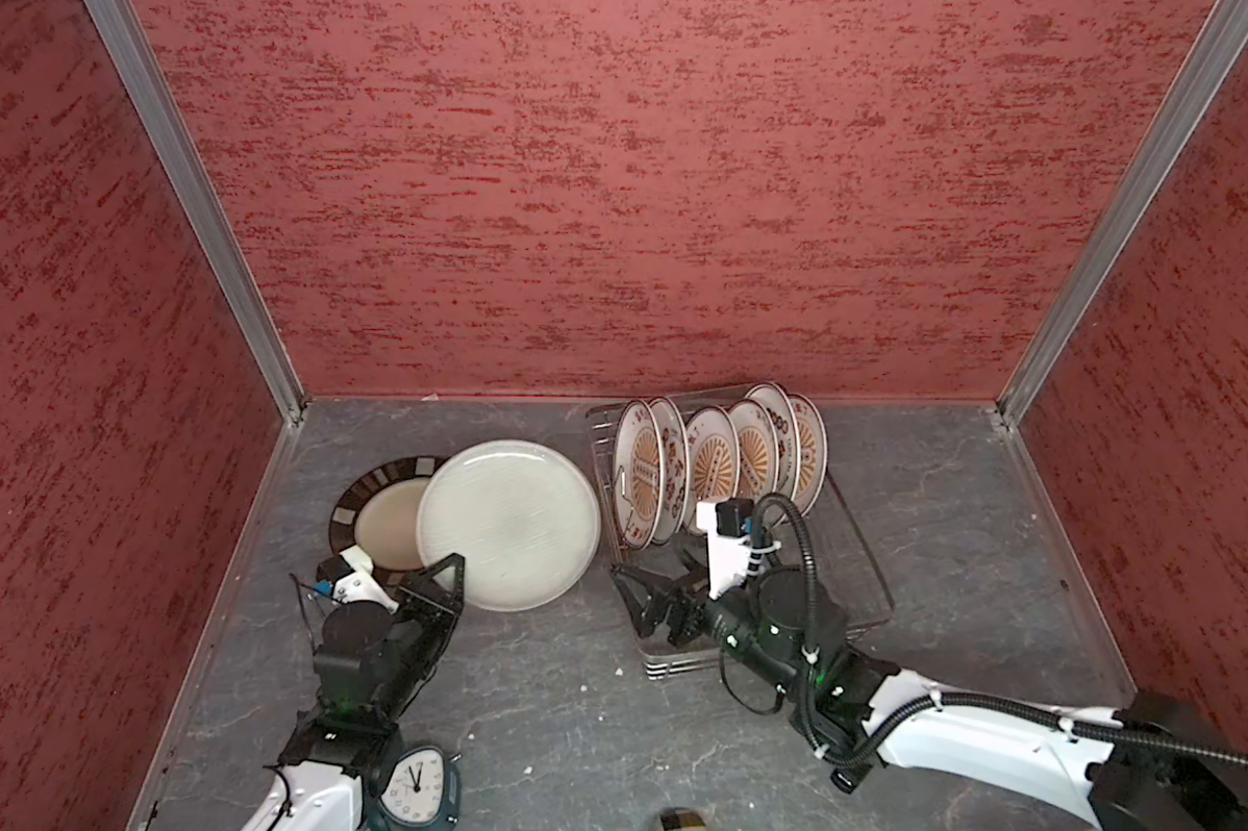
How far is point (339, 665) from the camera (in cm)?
61.1
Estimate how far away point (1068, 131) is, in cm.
94.0
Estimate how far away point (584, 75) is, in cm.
87.0
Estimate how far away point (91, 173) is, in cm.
80.6
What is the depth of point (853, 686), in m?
0.640
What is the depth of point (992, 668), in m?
0.961
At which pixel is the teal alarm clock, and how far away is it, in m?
(448, 823), 0.796 m
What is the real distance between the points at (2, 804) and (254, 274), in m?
0.725
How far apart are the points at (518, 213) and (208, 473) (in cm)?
55.2
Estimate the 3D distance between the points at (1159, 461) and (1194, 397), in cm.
9.3
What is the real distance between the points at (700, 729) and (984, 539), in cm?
51.1
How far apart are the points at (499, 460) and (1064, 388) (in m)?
0.889
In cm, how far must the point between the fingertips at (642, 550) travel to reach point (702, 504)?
11.2
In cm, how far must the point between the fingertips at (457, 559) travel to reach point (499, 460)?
12.7
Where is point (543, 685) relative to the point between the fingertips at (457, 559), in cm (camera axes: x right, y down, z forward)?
8.6, 16.5, 9.0
